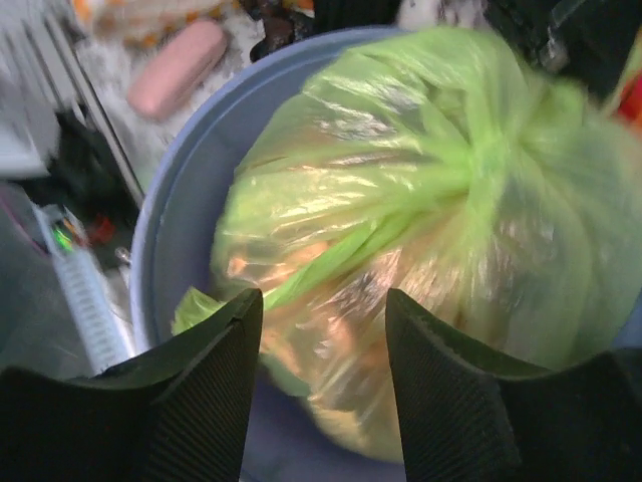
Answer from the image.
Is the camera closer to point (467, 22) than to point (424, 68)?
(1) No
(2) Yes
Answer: (1)
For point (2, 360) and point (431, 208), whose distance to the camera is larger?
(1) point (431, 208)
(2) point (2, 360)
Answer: (2)
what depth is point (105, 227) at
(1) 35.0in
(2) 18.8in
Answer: (2)
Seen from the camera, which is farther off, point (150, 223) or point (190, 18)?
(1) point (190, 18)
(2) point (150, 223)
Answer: (1)
